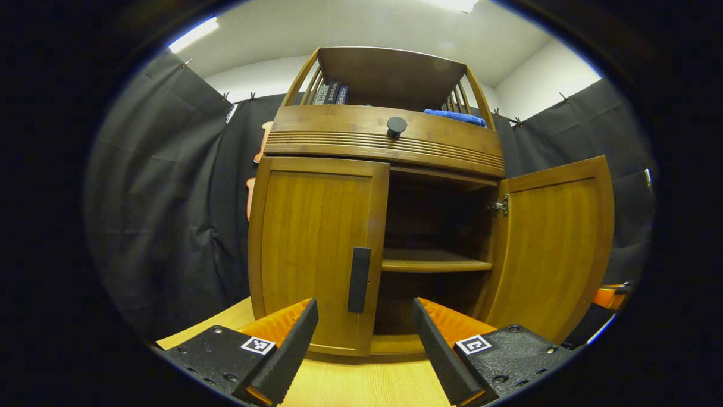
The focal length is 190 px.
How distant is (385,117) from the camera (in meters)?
0.374

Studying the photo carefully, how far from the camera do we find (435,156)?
35.4cm

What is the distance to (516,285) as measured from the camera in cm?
23.3

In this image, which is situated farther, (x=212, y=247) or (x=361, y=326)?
(x=212, y=247)

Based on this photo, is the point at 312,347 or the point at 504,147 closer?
the point at 312,347

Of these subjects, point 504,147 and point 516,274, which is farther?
point 504,147

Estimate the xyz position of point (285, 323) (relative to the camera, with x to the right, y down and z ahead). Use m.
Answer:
(-0.050, 0.087, 0.093)

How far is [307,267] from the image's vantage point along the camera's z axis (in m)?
0.337

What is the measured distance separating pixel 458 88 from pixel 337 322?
99.7 cm

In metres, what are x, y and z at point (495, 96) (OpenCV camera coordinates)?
(1.146, -1.067, 1.084)

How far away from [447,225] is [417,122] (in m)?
0.449

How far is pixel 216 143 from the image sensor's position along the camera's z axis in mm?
875

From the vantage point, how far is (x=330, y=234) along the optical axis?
345mm

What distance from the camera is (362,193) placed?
1.157ft

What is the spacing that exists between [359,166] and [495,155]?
0.314 meters

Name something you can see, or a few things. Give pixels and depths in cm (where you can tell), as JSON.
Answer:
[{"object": "table", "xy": [368, 390]}, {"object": "black knob", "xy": [396, 127], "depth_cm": 32.9}, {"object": "black vertical handle", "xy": [359, 279], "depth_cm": 29.9}, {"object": "wooden shoe cabinet", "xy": [320, 241], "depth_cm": 34.3}, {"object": "blue cloth", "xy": [454, 116], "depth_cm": 39.2}]

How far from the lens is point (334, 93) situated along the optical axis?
0.590 meters

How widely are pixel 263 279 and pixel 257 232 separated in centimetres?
11.2
